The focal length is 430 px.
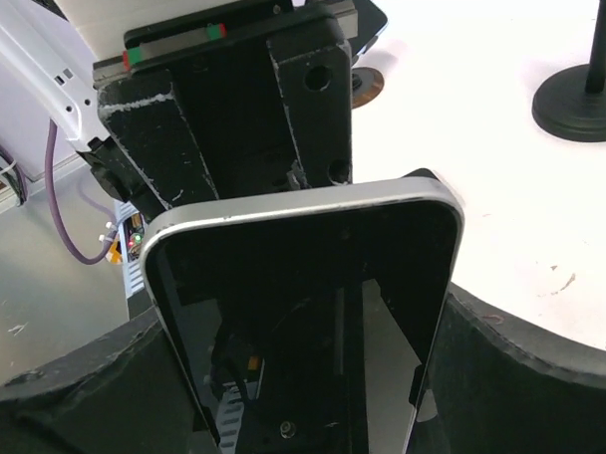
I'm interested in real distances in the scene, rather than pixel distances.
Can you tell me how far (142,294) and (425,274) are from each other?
18.47 inches

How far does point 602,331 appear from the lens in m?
0.309

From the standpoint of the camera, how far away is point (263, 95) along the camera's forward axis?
0.441 ft

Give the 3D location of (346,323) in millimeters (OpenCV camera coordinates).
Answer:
(11, 24, 107)

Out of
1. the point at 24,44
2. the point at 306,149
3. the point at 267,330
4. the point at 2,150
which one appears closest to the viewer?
the point at 267,330

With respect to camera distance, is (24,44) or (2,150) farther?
(2,150)

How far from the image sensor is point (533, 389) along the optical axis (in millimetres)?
63

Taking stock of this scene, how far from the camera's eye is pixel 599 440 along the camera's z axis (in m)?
0.051

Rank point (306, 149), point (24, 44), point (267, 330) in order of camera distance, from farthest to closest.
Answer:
1. point (24, 44)
2. point (306, 149)
3. point (267, 330)

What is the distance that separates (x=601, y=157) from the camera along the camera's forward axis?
15.91 inches

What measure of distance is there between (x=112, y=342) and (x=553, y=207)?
1.329ft

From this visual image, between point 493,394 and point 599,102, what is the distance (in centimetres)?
47.3

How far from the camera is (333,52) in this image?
0.120 metres

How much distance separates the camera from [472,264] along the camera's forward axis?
0.381 metres

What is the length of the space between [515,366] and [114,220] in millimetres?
637

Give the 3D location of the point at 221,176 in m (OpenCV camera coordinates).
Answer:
(-0.028, -0.018, 0.152)

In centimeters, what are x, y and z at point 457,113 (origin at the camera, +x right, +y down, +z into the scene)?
(18.8, -13.9, 51.5)

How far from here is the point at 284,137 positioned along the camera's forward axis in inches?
5.77

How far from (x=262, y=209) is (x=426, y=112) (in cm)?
50.2

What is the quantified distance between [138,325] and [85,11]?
0.086m

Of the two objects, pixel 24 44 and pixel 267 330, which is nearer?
pixel 267 330

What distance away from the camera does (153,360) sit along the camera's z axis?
0.091 metres
